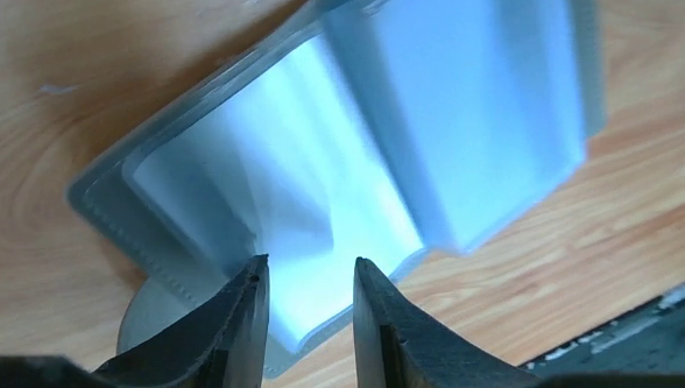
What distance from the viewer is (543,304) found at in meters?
0.253

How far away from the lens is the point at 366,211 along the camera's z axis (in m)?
0.155

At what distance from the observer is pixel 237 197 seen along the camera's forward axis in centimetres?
13.3

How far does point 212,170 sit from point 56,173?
0.126 feet

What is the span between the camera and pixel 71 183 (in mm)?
123

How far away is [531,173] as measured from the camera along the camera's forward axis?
17.2 cm

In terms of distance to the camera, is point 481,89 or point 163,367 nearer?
point 163,367

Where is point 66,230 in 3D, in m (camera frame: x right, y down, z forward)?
(-0.073, 0.010, 0.129)

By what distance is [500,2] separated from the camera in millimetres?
137

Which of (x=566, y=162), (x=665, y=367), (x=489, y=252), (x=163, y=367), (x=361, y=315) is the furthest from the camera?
(x=665, y=367)

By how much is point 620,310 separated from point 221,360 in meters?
0.284

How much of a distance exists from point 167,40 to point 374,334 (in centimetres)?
8.3

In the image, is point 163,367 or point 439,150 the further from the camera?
point 439,150

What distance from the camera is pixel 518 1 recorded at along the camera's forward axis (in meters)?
0.140

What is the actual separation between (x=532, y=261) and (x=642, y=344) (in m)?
0.152

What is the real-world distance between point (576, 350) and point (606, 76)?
0.168 metres

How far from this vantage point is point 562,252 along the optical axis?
238 millimetres

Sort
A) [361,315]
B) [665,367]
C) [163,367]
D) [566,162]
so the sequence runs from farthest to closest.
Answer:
[665,367]
[566,162]
[361,315]
[163,367]

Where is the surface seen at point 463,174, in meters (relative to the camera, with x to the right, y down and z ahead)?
(0.037, -0.006, 0.157)

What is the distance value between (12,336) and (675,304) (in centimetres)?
35.1

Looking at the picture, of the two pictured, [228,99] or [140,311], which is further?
[140,311]

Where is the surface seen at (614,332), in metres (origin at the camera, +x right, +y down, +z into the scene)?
(0.159, 0.082, 0.301)

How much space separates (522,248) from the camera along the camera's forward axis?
8.76 inches
